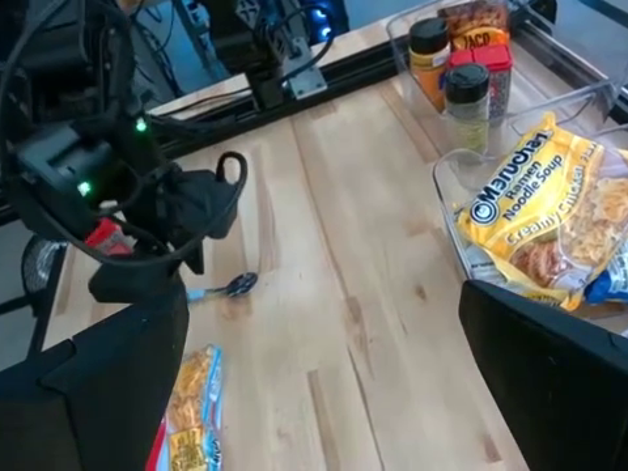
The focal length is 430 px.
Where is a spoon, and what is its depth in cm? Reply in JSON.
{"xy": [240, 287], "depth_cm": 47.9}
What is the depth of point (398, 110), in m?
0.598
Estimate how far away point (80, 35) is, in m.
0.299
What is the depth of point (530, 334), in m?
0.085
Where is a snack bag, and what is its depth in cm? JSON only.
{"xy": [572, 194], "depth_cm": 32.7}
